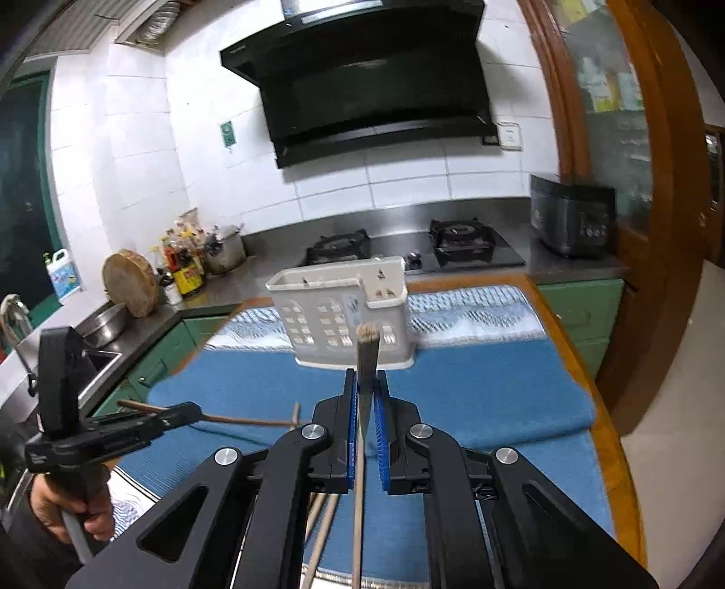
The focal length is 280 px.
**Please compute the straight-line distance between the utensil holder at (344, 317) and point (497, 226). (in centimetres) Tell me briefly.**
Estimated: 92.1 cm.

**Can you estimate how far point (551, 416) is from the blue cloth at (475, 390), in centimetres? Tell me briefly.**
Estimated: 10.7 cm.

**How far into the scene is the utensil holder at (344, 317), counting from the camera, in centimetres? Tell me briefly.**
Somewhere near 36.9 cm.

